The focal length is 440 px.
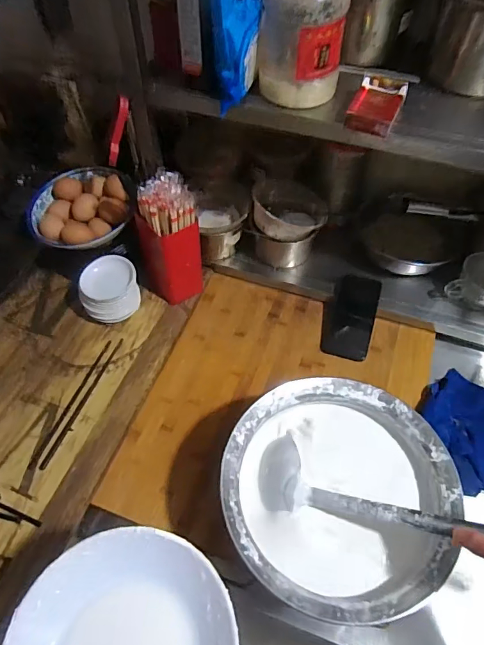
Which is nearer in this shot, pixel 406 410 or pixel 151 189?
pixel 406 410

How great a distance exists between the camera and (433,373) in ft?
2.586

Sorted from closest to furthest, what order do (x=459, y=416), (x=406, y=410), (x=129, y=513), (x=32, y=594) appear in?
(x=32, y=594) → (x=406, y=410) → (x=129, y=513) → (x=459, y=416)

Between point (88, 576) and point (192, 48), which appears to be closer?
point (88, 576)

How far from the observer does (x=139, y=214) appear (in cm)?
70.1

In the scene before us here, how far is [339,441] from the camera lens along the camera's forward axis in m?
0.583

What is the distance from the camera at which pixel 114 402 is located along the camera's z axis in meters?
0.698

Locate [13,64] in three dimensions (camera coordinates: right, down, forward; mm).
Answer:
(-567, -642, 1096)

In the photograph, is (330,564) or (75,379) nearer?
(330,564)

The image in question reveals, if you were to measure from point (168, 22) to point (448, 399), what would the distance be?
2.387 feet

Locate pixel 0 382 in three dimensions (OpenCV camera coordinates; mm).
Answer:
(-387, 97, 709)

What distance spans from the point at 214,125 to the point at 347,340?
51.0 cm

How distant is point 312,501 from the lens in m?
0.517

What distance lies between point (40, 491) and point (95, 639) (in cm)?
29.6

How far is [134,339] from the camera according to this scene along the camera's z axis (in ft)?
2.517

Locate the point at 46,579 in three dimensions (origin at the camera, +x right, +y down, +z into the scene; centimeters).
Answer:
(-16.9, 22.2, 38.2)

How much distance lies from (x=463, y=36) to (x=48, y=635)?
2.708ft

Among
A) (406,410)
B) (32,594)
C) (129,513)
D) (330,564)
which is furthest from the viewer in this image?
(129,513)

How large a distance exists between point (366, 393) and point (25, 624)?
0.432m

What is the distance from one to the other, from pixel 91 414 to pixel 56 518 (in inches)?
5.95

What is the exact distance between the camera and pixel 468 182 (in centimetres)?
84.0

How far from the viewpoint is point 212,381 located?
74.2cm

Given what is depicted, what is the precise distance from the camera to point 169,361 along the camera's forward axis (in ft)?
2.477
